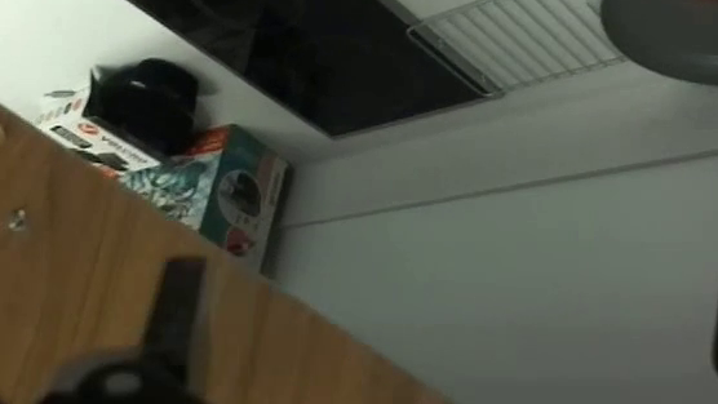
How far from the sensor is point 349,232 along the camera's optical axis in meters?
1.392

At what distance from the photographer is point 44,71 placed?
55.88 inches

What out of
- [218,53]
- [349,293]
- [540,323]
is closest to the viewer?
[540,323]

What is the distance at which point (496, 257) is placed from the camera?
1.196 meters

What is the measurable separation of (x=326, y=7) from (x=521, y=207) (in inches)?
13.73

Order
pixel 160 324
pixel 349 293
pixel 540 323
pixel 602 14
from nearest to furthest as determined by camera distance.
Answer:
pixel 160 324
pixel 602 14
pixel 540 323
pixel 349 293

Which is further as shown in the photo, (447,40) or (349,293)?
(349,293)

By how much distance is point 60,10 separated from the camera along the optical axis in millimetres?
1252

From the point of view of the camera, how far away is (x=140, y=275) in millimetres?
402

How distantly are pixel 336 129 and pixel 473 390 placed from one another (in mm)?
441

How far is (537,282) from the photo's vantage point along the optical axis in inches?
44.93

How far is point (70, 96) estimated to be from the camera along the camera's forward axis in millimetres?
1476

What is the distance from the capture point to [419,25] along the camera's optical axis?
3.651 ft

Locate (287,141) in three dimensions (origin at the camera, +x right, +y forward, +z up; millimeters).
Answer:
(-113, 1460, 94)

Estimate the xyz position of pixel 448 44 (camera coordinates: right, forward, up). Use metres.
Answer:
(0.105, 1.140, 0.189)

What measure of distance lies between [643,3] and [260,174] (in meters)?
0.676

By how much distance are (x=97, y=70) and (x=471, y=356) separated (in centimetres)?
68.6

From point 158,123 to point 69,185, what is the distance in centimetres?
102.1

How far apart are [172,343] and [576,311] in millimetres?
1004

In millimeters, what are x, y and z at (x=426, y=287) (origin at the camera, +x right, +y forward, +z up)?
(86, 1250, -110)

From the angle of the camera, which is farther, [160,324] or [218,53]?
[218,53]

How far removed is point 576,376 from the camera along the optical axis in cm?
105.7

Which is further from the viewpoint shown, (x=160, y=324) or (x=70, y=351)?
(x=70, y=351)
